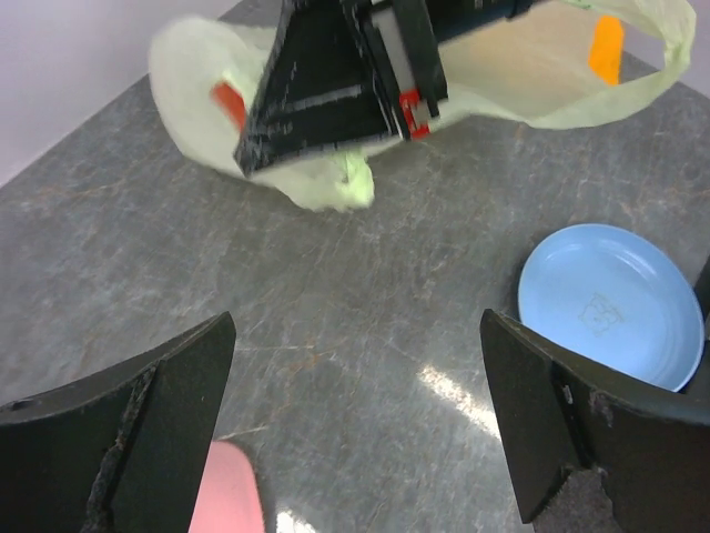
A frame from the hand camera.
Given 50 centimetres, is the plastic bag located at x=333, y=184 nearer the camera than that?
yes
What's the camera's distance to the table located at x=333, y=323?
I'd estimate 46.2 centimetres.
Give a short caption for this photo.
Gripper view of a grey surface with a blue plate
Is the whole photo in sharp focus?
No, parts of it look soft or blurry, especially toward the left side.
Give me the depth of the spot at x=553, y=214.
Depth: 52.5 centimetres.
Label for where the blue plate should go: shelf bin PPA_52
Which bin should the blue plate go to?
Shelf bin PPA_52
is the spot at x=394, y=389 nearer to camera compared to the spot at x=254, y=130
no
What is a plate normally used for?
It is normally used for serving or holding food.
